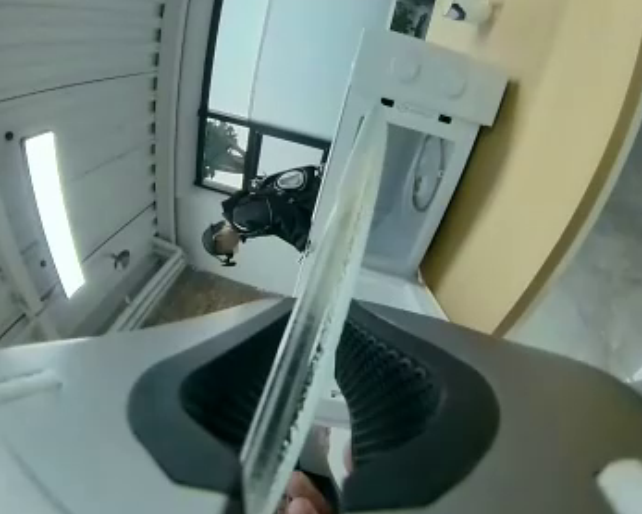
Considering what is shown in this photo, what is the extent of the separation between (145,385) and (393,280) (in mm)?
541

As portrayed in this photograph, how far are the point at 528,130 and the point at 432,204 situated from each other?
240 mm

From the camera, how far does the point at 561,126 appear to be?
22.5 cm

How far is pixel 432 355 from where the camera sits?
0.252 ft

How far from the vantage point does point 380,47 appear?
313 mm

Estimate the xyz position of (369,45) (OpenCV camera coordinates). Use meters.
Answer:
(0.070, -0.293, 0.314)

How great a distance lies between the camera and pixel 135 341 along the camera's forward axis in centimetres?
7.5

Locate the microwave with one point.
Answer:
(430,137)

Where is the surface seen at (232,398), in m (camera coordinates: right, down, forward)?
(-0.026, 0.043, 0.083)

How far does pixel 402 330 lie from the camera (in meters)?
0.09

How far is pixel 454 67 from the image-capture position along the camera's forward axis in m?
0.31

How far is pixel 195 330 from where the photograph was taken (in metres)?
0.08

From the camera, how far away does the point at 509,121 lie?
0.32m

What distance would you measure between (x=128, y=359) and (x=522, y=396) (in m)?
0.10

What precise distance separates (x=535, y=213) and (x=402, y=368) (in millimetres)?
312

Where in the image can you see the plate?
[317,276]
